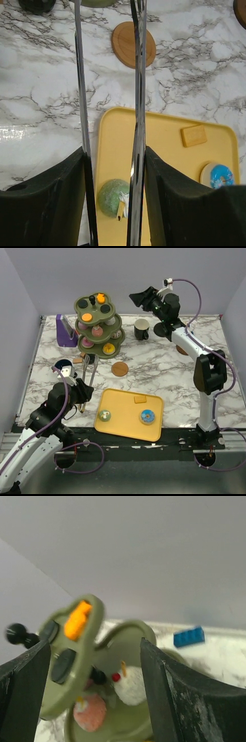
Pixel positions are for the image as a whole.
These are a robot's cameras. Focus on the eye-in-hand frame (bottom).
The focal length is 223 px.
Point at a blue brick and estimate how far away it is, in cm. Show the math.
Pixel: (189, 637)
Edges: (173, 641), (204, 633)
Size in pixels = √((204 − 173)² + (641 − 633)²) = 32 px
Actual size ≈ 6.8 cm
Distance from the camera = focal length × actual size / size in pixels = 223 × 6.8 / 32 = 47.4 cm
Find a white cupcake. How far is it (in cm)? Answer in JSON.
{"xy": [128, 686], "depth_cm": 31.4}
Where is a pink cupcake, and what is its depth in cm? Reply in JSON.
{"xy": [89, 711], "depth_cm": 34.8}
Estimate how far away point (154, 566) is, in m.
0.396
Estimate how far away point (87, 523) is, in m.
0.389
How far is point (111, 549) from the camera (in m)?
0.420
